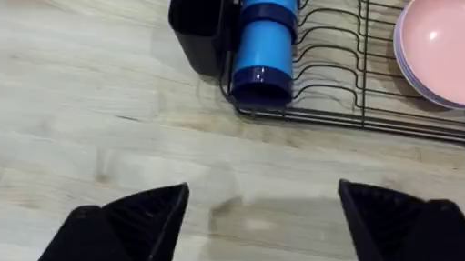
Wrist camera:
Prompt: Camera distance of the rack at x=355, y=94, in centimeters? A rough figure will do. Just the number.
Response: 48

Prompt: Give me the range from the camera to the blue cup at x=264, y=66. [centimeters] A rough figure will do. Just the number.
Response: 37

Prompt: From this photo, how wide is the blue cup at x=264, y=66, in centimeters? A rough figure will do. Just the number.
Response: 6

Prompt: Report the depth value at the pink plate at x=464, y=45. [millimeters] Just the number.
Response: 466

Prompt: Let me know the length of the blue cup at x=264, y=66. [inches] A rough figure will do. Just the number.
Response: 4

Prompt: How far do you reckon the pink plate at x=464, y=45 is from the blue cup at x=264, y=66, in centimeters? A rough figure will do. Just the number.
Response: 30

